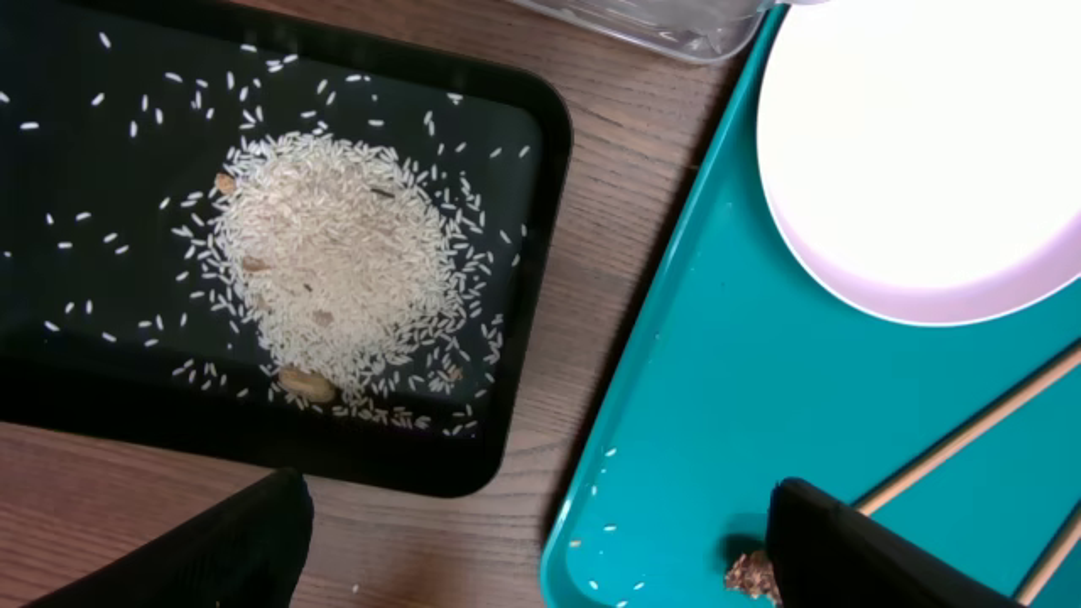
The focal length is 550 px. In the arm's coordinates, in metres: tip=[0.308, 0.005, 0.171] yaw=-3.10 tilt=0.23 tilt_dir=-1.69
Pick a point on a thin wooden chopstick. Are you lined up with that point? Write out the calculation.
Thin wooden chopstick: at (887, 487)
Spot straight below the gripper: (527, 306)
Offset right in the picture ≈ 0.197 m
Offset up in the picture ≈ -0.107 m
Picture right, in the arm's axes = (cos(yaw), sin(yaw)) = (cos(-3.10), sin(-3.10)) = (-0.999, -0.042)
Picture up, in the arm's axes = (-sin(yaw), cos(yaw)) = (0.042, -0.999)
Move = offset right × picture right + offset up × picture up = 0.197 × (-0.999, -0.042) + (-0.107) × (0.042, -0.999) = (-0.201, 0.099) m
Goal = tip + move = (0.308, 0.005) + (-0.201, 0.099) = (0.107, 0.104) m
Length of the move = √((-0.201)² + 0.099²) = 0.224 m
Lined up (within 0.02 m)? 0.224 ≥ 0.02, so no
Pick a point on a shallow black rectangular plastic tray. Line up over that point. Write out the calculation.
Shallow black rectangular plastic tray: at (92, 387)
Spot straight below the gripper: (527, 306)
Offset right in the picture ≈ -0.214 m
Offset up in the picture ≈ -0.047 m
Picture right, in the arm's axes = (cos(yaw), sin(yaw)) = (cos(-3.10), sin(-3.10)) = (-0.999, -0.042)
Picture up, in the arm's axes = (-sin(yaw), cos(yaw)) = (0.042, -0.999)
Move = offset right × picture right + offset up × picture up = -0.214 × (-0.999, -0.042) + (-0.047) × (0.042, -0.999) = (0.212, 0.056) m
Goal = tip + move = (0.308, 0.005) + (0.212, 0.056) = (0.520, 0.061) m
Length of the move = √(0.212² + 0.056²) = 0.219 m
Already lined up (within 0.02 m)? 0.219 ≥ 0.02, so no
